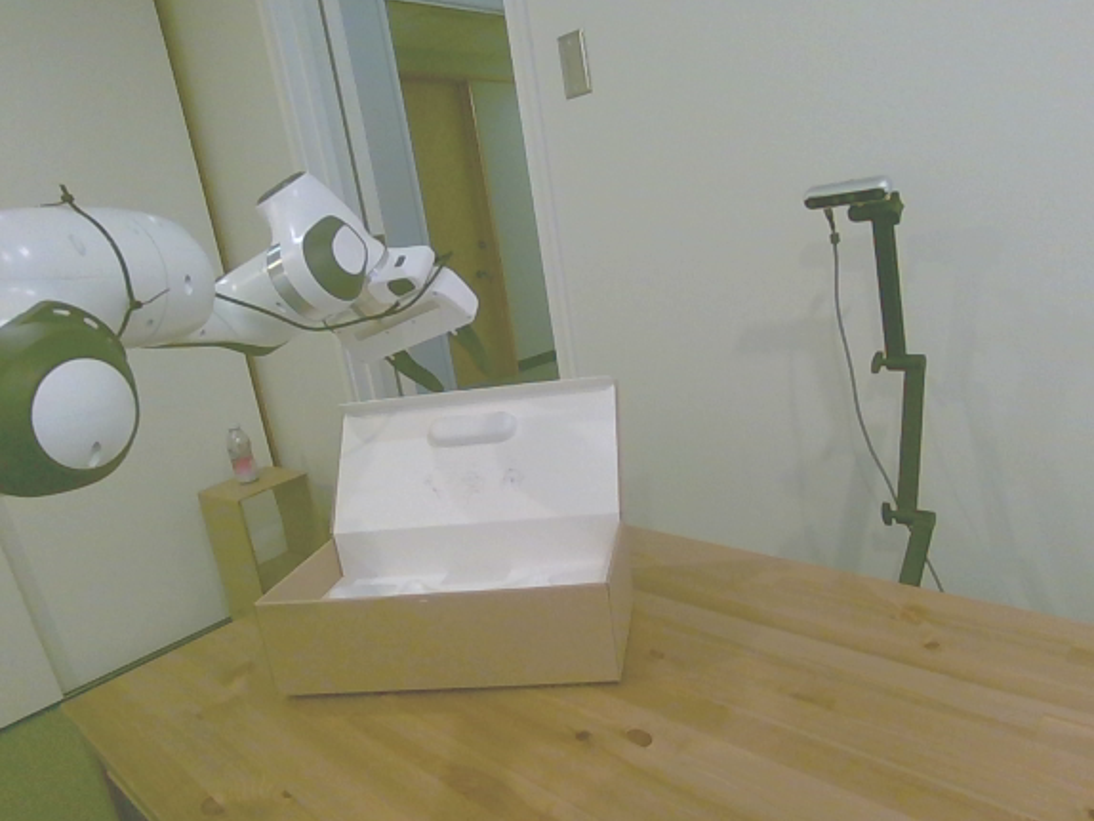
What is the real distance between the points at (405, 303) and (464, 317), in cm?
7.4
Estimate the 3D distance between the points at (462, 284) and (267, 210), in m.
0.233
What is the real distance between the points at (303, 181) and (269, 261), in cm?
10.5
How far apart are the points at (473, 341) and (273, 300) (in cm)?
27.2
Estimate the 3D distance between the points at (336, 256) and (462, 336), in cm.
22.2
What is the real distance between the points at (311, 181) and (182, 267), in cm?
29.5
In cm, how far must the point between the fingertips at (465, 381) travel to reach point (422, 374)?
6.1
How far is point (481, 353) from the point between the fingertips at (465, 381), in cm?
6.5
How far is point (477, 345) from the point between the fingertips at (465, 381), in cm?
7.4
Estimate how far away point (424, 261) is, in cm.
91.2
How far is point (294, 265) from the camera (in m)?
0.787
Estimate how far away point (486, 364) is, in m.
1.035
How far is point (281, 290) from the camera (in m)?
0.797
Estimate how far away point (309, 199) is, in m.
0.835
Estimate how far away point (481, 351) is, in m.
1.025
